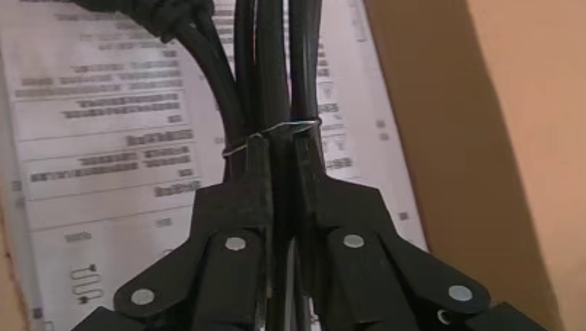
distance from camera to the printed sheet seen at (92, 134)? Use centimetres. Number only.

21.8

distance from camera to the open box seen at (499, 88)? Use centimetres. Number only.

25.9

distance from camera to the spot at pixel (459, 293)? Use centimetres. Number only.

10.5

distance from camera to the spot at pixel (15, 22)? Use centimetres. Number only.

21.0

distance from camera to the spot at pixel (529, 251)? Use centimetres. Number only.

25.3

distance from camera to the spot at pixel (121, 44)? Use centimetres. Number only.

23.2

